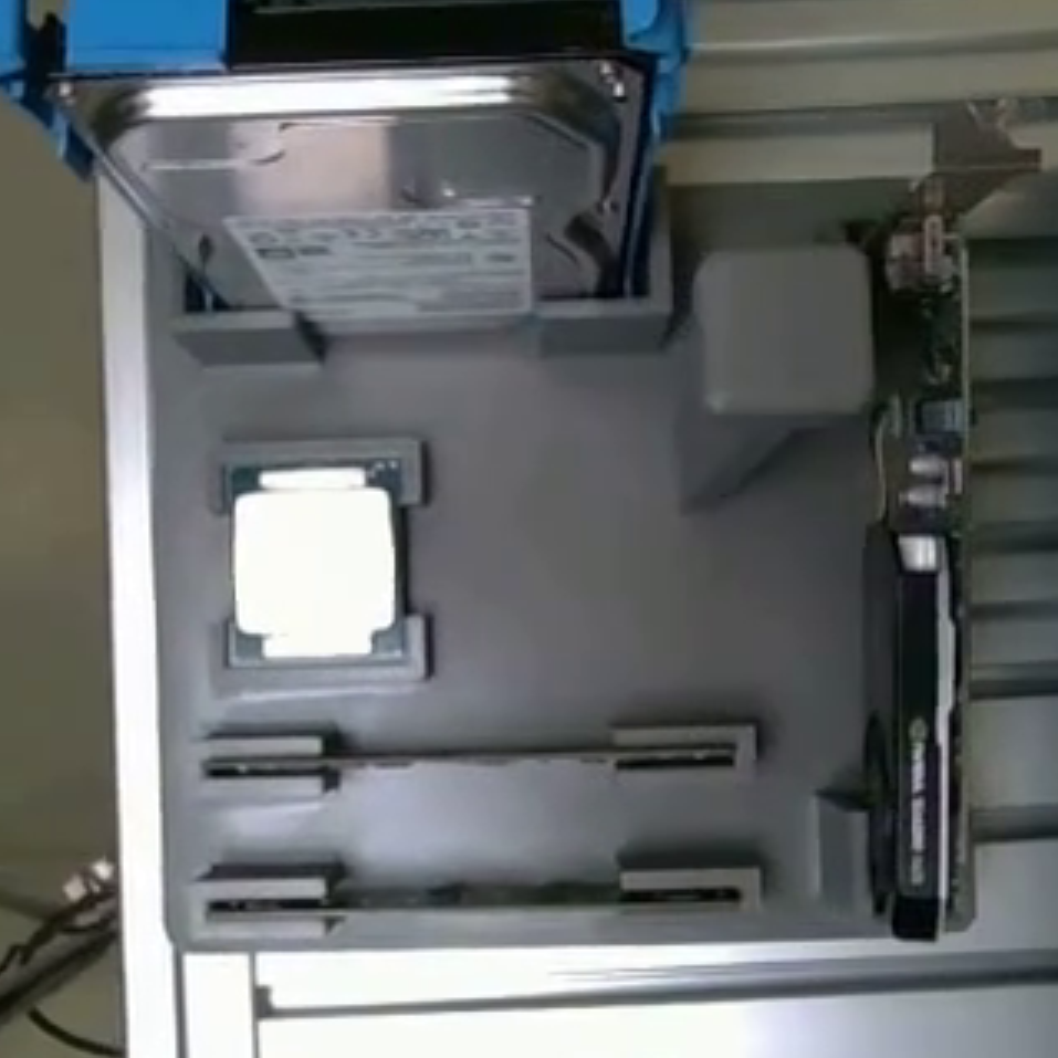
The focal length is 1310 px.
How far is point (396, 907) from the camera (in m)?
0.341
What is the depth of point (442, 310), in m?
0.330
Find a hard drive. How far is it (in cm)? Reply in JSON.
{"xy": [346, 144], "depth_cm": 22.9}
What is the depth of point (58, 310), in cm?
123.9
